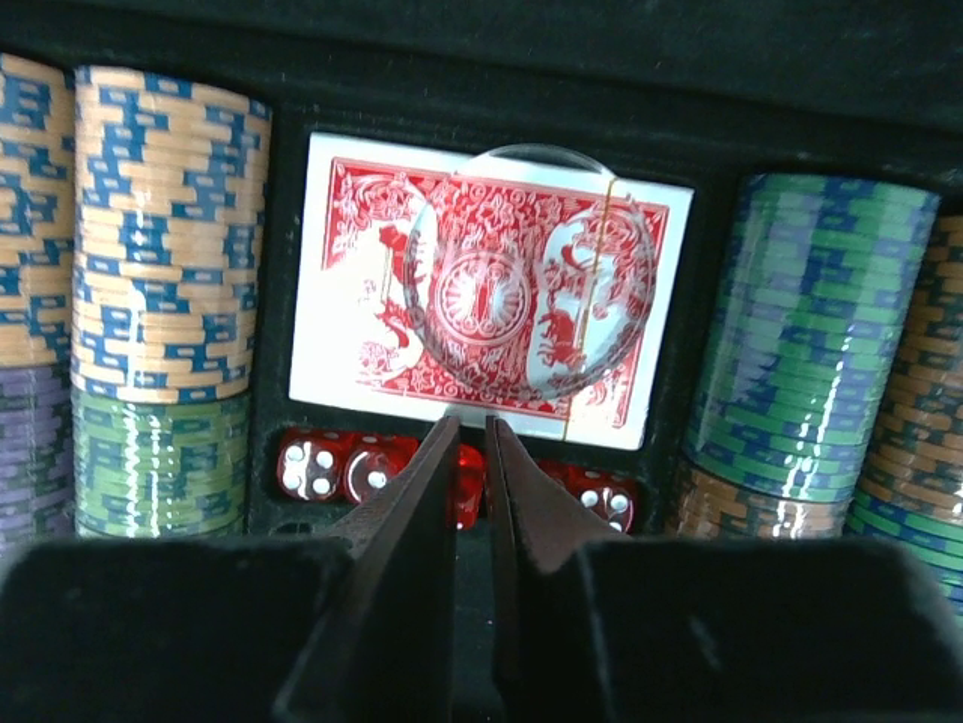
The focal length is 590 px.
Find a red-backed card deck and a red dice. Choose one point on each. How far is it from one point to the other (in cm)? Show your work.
Red-backed card deck: at (363, 360), depth ≈ 14.7 cm
Red dice: at (312, 458), depth ≈ 15.3 cm
Difference across the image ≈ 2.9 cm
Depth difference = 15.3 - 14.7 = 0.6 cm
Total distance = √(difference across the image² + depth difference²) = √(2.9² + 0.6²) = 3.0 cm
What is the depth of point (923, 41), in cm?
9.9
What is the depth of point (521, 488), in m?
0.10
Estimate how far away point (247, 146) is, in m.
0.13
